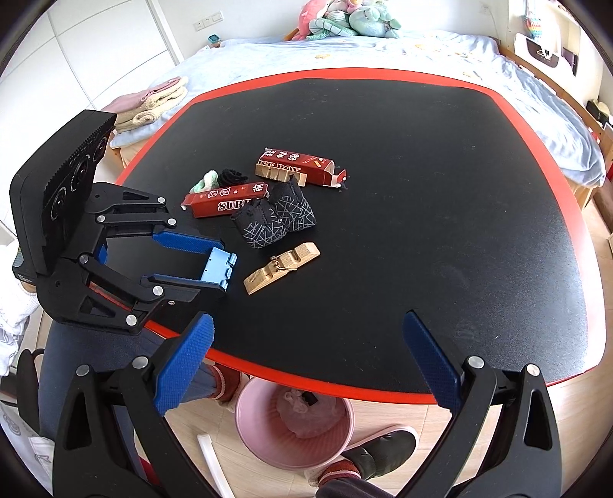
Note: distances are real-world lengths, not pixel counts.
[request] How far are pixel x=186, y=184 and pixel x=448, y=213 from each other? Tell me briefly.
[reply] As the crow flies, pixel x=186, y=184 to pixel x=448, y=213 is 11.1 in.
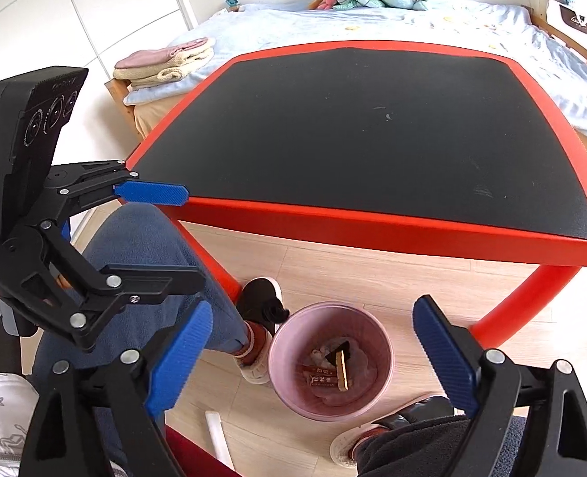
[request] How far are pixel x=168, y=126 and pixel x=471, y=408 from each other? Tell me briefly.
[reply] As the crow flies, pixel x=168, y=126 to pixel x=471, y=408 is 21.6 in.
